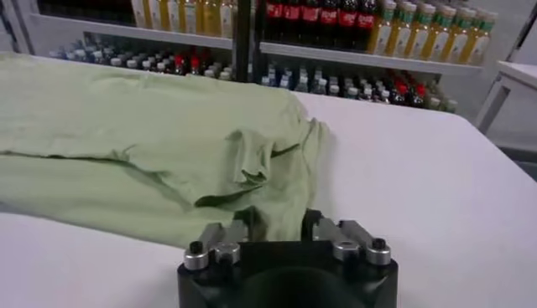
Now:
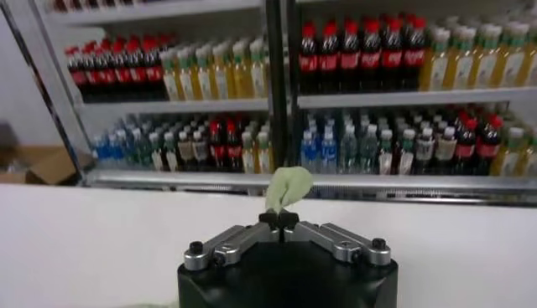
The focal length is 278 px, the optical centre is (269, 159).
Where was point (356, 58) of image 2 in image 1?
[316, 12]
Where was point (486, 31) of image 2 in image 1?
[424, 8]
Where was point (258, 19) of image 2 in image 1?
out of view
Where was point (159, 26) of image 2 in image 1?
out of view
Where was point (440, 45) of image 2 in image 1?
[387, 13]
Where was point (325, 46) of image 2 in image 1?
out of view
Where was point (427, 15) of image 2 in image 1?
out of view
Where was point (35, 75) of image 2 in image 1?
out of view
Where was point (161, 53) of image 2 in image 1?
out of view
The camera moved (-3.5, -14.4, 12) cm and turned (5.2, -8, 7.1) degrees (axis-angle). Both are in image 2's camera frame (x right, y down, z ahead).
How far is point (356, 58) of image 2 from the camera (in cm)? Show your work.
Same point in image 1: (316, 12)
Lens distortion: small
Without the rotation = (316, 12) rotated by (-5.2, 8, -7.1) degrees = (337, 32)
Disparity in y = 32 − 58 = -26 px
Pixels from centre = 32 − 159 = -127 px
Depth = (focal length × move down − pixels from centre × move ahead) ÷ disparity = (278 × (-14.4) − (-127) × 12) ÷ (-26) = (-4003.2 − (-1524)) ÷ (-26) = -2479.2 ÷ (-26) = 95.4 cm
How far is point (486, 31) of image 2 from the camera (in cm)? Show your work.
Same point in image 1: (424, 8)
Lens distortion: small
Without the rotation = (424, 8) rotated by (-5.2, 8, -7.1) degrees = (450, 7)
Disparity in x = 450 − 486 = -36 px
Pixels from centre = 450 − 269 = 181 px
Depth = (focal length × move right − pixels from centre × move ahead) ÷ disparity = (278 × (-3.5) − 181 × 12) ÷ (-36) = (-973 − 2172) ÷ (-36) = -3145 ÷ (-36) = 87.4 cm
